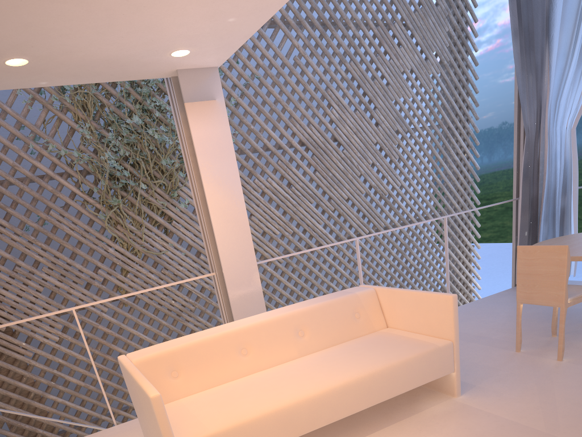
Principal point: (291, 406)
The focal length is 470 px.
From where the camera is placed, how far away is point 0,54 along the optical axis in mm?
1188

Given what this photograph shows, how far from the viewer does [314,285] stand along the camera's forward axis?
160 inches

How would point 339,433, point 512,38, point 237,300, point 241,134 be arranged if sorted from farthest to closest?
point 241,134 > point 512,38 > point 237,300 > point 339,433

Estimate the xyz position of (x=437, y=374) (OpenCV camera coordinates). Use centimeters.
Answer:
(48, -11, 151)

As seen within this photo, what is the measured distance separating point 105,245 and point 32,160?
577mm

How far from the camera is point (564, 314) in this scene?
1.64 m

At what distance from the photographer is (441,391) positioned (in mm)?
1641

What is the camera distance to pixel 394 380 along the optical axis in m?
1.43

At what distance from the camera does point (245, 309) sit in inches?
76.1

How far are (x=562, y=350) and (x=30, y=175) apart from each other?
291 cm

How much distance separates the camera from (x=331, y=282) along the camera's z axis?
13.5 feet

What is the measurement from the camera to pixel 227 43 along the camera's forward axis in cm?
142

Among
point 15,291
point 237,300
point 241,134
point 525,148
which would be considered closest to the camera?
point 237,300

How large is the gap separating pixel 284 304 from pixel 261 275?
315 millimetres

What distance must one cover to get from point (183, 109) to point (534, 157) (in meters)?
1.85

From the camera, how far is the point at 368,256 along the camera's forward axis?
434 centimetres

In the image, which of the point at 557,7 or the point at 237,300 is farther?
the point at 557,7

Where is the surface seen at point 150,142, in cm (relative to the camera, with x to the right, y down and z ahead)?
(-89, -167, 296)

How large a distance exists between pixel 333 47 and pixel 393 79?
66 cm

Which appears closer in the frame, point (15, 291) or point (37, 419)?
point (15, 291)

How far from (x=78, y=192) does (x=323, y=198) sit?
1.89m

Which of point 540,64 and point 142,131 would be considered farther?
point 142,131

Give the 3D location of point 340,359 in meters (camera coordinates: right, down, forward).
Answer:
(0.16, -0.15, 1.50)
